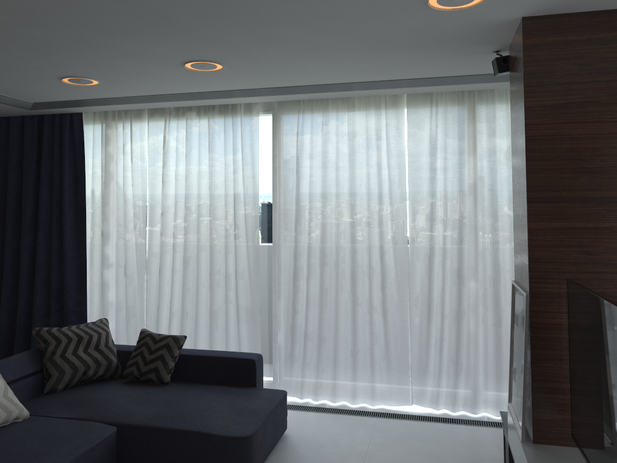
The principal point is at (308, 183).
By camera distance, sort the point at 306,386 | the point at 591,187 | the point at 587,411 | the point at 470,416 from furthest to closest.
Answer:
the point at 306,386 → the point at 470,416 → the point at 591,187 → the point at 587,411

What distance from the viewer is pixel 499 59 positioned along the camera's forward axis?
3.14 meters

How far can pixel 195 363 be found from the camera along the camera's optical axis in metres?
4.09

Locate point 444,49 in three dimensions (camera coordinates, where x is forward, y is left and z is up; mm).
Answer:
(3144, -803, 793)

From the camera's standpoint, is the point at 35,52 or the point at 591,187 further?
the point at 35,52

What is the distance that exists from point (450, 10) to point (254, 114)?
255cm

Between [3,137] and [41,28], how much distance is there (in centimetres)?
308

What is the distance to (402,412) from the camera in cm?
423

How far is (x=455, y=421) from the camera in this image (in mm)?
4064

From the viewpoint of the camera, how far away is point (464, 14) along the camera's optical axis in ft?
8.44

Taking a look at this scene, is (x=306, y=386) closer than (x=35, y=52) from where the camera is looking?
No

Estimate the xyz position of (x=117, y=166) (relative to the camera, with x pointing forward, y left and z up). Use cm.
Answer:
(505, 181, 16)

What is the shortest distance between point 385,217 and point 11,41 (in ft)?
9.57

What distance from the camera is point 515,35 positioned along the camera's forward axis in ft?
9.29

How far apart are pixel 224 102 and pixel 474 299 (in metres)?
2.65

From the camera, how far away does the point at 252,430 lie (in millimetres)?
3205

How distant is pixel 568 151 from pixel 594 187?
8.1 inches

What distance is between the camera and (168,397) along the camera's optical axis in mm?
3642

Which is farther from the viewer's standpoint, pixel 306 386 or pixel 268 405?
pixel 306 386

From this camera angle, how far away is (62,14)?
2539mm

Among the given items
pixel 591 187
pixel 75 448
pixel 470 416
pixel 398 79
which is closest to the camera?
pixel 591 187

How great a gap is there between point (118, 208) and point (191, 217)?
0.76 m

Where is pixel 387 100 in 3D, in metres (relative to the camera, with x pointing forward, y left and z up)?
(4.41, -0.65, 0.69)
